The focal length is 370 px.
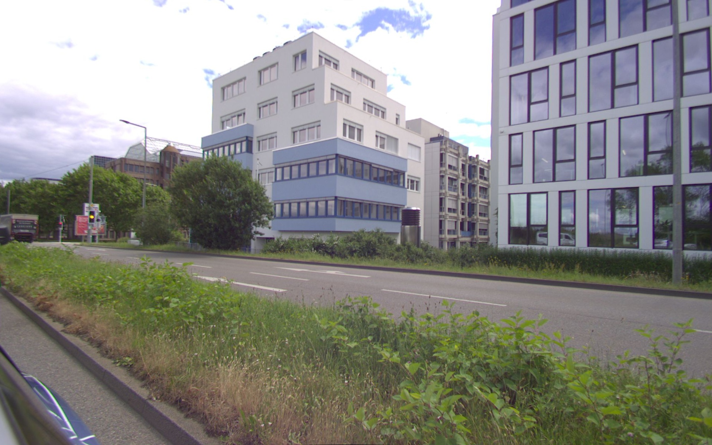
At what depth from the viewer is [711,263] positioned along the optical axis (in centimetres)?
1561

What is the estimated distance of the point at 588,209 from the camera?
64.1ft

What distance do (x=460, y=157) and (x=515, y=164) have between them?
42922 mm

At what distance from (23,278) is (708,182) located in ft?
83.1

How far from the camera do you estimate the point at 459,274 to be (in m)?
11.5

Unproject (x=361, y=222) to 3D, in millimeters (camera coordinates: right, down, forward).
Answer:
(968, 107, 34598)

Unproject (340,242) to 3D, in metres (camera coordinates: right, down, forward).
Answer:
(-0.74, 1.53, 27.83)

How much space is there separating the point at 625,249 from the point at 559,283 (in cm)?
1206

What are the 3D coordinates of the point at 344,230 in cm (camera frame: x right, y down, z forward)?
(-52, 78, 3289)

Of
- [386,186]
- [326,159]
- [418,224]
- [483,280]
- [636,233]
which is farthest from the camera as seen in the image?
[386,186]

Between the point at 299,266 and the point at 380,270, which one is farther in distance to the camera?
the point at 299,266

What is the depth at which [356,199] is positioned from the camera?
112 ft

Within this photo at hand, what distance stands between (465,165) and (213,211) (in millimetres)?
56501

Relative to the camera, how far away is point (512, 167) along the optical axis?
2234 cm

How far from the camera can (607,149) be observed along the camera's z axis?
19030mm

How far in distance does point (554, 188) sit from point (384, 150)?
840 inches

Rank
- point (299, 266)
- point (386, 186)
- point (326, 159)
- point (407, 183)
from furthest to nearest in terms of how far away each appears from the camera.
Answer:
point (407, 183), point (386, 186), point (326, 159), point (299, 266)

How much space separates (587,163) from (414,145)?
25.5m

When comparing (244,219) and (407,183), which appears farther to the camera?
(407,183)

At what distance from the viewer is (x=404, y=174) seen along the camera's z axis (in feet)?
134

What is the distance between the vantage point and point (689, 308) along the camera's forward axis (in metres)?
6.74

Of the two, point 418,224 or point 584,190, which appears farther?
point 418,224

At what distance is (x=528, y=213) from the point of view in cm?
2155
